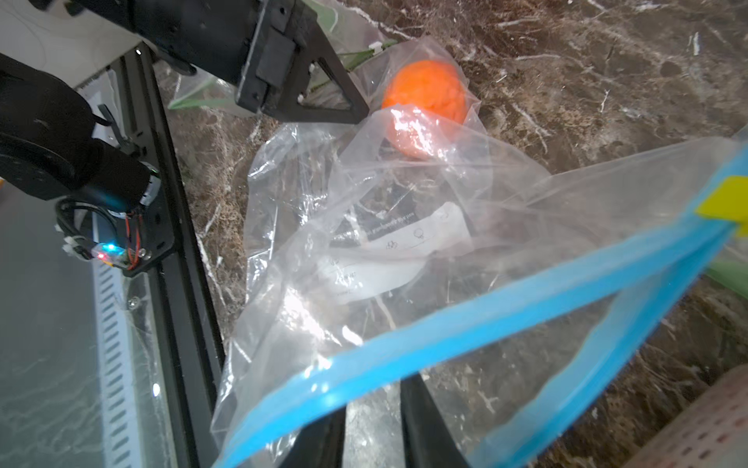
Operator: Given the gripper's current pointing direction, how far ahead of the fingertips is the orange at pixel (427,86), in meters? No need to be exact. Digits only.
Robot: 0.18
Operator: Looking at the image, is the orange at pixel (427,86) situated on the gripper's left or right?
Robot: right
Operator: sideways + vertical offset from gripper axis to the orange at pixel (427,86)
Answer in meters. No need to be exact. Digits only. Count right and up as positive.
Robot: (0.04, 0.09)
